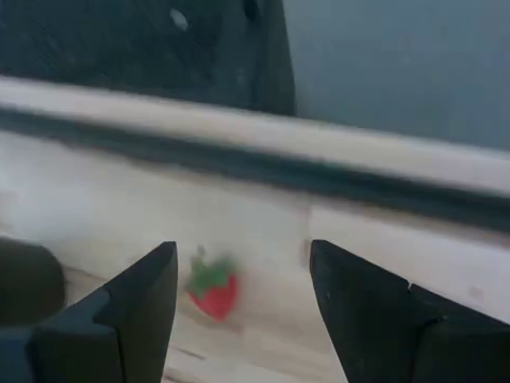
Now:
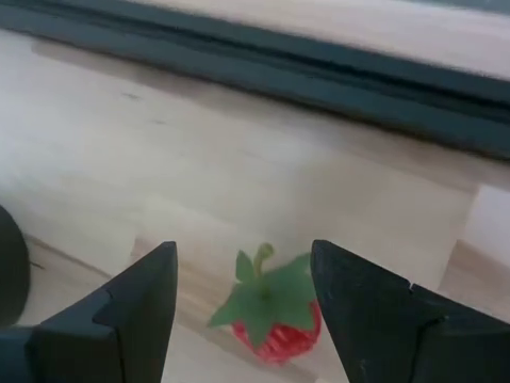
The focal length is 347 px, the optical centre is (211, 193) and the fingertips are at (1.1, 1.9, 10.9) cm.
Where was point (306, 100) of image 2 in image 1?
[224, 172]
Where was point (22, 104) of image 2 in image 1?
[57, 182]
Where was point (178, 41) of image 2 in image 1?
[154, 144]
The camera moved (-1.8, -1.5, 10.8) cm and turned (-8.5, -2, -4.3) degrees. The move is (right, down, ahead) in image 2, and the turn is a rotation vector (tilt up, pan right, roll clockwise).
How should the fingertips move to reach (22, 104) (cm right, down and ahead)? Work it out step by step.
Same point in image 1: (57, 182)
Lens distortion: small
Without the rotation = (57, 182) rotated by (8.5, 2, 4.3) degrees = (72, 119)
Shift in x = 72 - 22 = 50 px
Pixels from centre = 72 - 211 = -139 px
Depth = (focal length * move right - pixels from centre * move ahead) / shift = (347 * (-1.8) - (-139) * 10.8) / 50 = (-624.6 - (-1501.2)) / 50 = 876.6 / 50 = 17.5 cm
Right of the camera = (x - centre x) * depth / focal length = (22 - 211) * 17.5 / 347 = -9.5 cm
Down from the camera = (y - centre y) * depth / focal length = (104 - 193) * 17.5 / 347 = -4.5 cm
Offset = (right, down, depth) - fingertips = (-9.5, -4.5, 17.5) - (1.1, 1.9, 10.9) = (-10.6, -6.4, 6.6) cm
Is that point where the fingertips would close? no
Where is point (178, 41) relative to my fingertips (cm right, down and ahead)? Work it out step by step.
Same point in image 1: (154, 144)
Lens distortion: small
Without the rotation = (154, 144) rotated by (8.5, 2, 4.3) degrees = (171, 87)
Shift in y = 87 - 41 = 46 px
Pixels from centre = 87 - 193 = -106 px
Depth = (focal length * move down - pixels from centre * move ahead) / shift = (347 * (-1.5) - (-106) * 10.8) / 46 = (-520.5 - (-1144.8)) / 46 = 624.3 / 46 = 13.6 cm
Right of the camera = (x - centre x) * depth / focal length = (178 - 211) * 13.6 / 347 = -1.3 cm
Down from the camera = (y - centre y) * depth / focal length = (41 - 193) * 13.6 / 347 = -6.0 cm
Offset = (right, down, depth) - fingertips = (-1.3, -6.0, 13.6) - (1.1, 1.9, 10.9) = (-2.4, -7.9, 2.7) cm
Is that point where the fingertips would close? no
